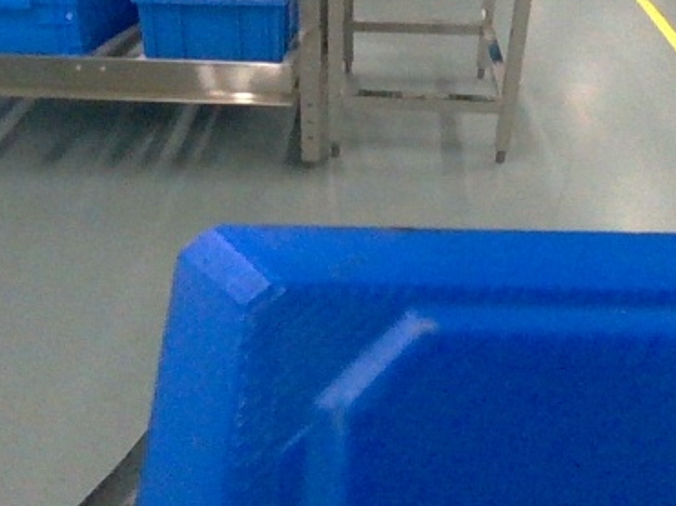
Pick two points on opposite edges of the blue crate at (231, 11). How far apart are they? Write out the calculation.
Physical span ≈ 35.1 cm
Opposite edges: (138, 7), (291, 14)
Span in pixels = sqrt((291 - 138)^2 + (14 - 7)^2) = 153 px
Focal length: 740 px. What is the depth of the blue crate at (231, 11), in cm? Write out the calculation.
Distance from the camera = focal length * physical span / span in pixels = 740 * 35.1 / 153 = 169.8 cm
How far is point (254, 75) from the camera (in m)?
1.738
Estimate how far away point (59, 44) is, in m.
1.771
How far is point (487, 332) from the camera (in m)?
0.061
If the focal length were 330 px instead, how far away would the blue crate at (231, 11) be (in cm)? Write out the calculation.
Distance from the camera = focal length * physical span / span in pixels = 330 * 35.1 / 153 = 75.7 cm
